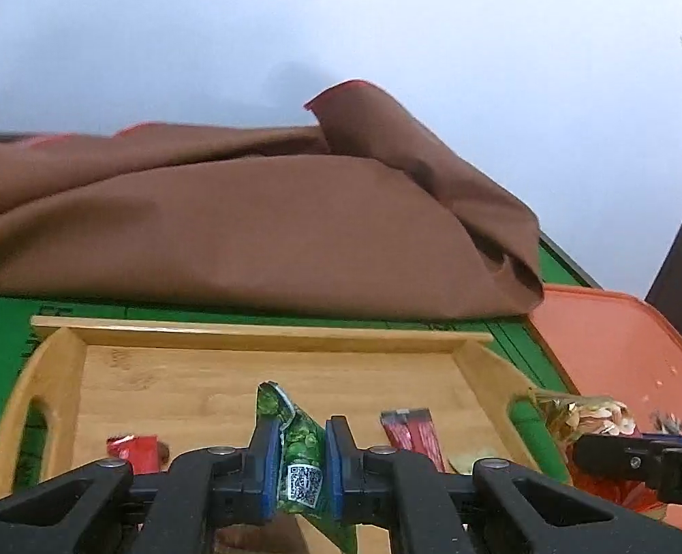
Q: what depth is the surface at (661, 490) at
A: About 15.2 cm.
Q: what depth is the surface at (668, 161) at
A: About 116.1 cm.
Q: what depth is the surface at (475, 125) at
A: About 99.6 cm.
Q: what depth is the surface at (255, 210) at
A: About 45.7 cm.
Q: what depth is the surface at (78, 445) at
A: About 26.0 cm.
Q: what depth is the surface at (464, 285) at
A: About 51.0 cm.
